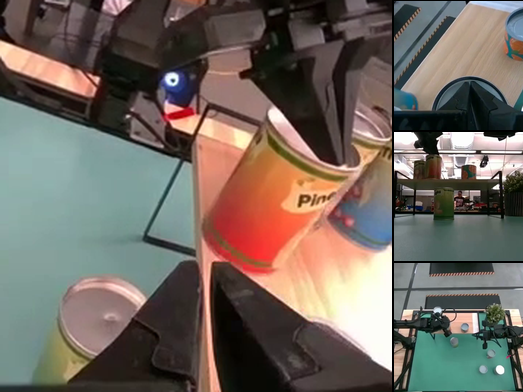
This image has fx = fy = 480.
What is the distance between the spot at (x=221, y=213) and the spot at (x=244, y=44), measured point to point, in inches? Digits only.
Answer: 5.5
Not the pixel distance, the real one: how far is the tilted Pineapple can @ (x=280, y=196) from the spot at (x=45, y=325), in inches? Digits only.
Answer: 9.2
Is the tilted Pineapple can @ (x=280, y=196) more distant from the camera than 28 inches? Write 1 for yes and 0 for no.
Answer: 0
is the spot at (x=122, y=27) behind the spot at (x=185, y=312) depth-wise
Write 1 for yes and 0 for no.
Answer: 1
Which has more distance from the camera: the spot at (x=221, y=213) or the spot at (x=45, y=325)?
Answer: spot at (x=45, y=325)
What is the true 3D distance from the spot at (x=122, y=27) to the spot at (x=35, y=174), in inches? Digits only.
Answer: 7.9
